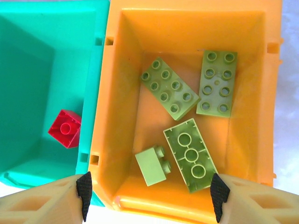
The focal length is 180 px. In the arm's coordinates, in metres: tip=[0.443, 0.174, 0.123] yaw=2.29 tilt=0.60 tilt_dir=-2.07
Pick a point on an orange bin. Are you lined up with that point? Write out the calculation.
Orange bin: at (119, 60)
Going straight down, the gripper lands at: (171, 158)
Gap right in the picture ≈ -0.032 m
Gap up in the picture ≈ 0.081 m
Picture right, in the arm's axes = (cos(yaw), sin(yaw)) = (cos(2.29), sin(2.29)) = (-0.659, 0.752)
Picture up, in the arm's axes = (-sin(yaw), cos(yaw)) = (-0.752, -0.659)
Move = gap right × picture right + gap up × picture up = -0.032 × (-0.659, 0.752) + 0.081 × (-0.752, -0.659) = (-0.040, -0.077) m
New position = tip + move = (0.443, 0.174) + (-0.040, -0.077) = (0.403, 0.097) m
Length of the move = √((-0.040)² + (-0.077)²) = 0.087 m
Lined up (within 0.02 m)? 0.087 ≥ 0.02, so no
